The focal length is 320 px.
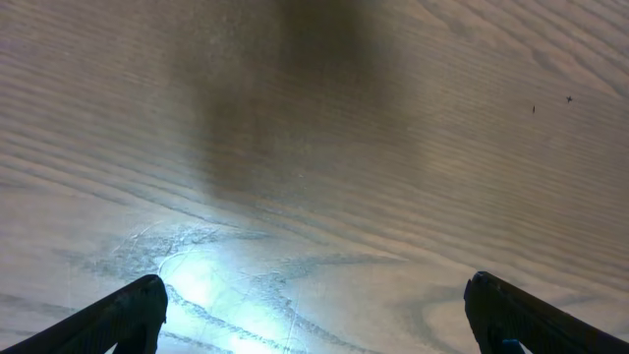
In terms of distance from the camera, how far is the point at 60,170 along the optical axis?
0.635 ft

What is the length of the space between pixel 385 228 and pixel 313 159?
0.076 meters

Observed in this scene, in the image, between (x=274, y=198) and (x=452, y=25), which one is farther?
(x=452, y=25)

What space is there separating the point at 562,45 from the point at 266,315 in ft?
1.071

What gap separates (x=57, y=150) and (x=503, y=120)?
32.0 cm

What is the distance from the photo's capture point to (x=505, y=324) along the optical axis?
0.252ft

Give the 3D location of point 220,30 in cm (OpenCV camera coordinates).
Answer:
(-6.4, -9.8, 21.1)

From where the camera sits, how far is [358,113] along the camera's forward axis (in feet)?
0.766

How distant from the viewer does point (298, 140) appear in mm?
224

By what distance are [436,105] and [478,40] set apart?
65mm

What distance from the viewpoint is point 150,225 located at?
0.206 m

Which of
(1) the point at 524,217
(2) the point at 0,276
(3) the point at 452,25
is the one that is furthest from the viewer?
(1) the point at 524,217

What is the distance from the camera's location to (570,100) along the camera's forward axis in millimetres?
274

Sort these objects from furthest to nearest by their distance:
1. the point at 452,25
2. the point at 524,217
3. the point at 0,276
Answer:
the point at 524,217 > the point at 452,25 > the point at 0,276

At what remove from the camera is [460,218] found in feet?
0.835

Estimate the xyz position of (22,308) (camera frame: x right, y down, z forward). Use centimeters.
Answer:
(-17.9, 7.9, 19.2)

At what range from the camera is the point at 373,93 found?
0.773 ft

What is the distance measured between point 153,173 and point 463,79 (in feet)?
0.781

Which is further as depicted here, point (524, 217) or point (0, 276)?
point (524, 217)

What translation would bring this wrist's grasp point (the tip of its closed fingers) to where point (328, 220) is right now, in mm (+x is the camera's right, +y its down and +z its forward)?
(10, -3, 136)

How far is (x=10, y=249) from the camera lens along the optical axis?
0.189m

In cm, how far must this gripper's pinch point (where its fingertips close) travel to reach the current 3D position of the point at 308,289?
14.3

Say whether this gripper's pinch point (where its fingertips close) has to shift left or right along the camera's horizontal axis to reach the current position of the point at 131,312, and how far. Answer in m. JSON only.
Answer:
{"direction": "left", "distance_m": 0.045}

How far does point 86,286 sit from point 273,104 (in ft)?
0.547

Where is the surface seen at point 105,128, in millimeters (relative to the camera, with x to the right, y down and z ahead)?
(-132, -31, 198)

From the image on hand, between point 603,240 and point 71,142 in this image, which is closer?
point 71,142

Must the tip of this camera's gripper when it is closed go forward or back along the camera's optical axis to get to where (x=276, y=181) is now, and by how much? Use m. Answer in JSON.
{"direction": "forward", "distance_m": 0.127}
